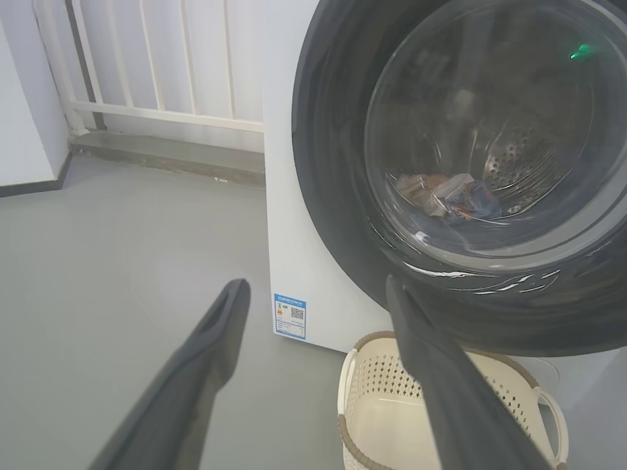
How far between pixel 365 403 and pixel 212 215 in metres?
0.798

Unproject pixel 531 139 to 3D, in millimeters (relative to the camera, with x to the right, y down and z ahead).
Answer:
(304, -134, 433)

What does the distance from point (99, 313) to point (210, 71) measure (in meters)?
0.993

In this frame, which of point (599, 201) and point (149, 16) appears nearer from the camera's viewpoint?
point (599, 201)

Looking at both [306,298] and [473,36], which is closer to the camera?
[473,36]

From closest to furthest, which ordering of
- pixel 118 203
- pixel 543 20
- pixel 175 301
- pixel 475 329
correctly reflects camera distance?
pixel 543 20
pixel 475 329
pixel 175 301
pixel 118 203

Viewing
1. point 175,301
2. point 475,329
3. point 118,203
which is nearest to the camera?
point 475,329

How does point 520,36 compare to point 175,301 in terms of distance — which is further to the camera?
point 175,301

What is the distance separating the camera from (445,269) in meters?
0.500

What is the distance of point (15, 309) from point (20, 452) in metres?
0.348

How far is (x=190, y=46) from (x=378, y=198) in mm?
1147

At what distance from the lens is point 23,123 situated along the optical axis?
1.102m

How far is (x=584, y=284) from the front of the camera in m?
0.412

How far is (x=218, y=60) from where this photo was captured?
1245 mm

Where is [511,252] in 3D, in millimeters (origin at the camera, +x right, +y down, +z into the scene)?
(298, 27, 464)

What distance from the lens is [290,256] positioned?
2.055 ft

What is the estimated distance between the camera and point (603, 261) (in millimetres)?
396

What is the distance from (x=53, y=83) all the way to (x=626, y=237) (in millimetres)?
1964

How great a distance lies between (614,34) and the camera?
12.50 inches

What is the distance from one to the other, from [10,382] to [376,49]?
781 millimetres

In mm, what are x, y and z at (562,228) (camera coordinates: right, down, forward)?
(347, -10, 425)

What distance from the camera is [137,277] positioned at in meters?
0.807

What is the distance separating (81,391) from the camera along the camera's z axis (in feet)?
1.757
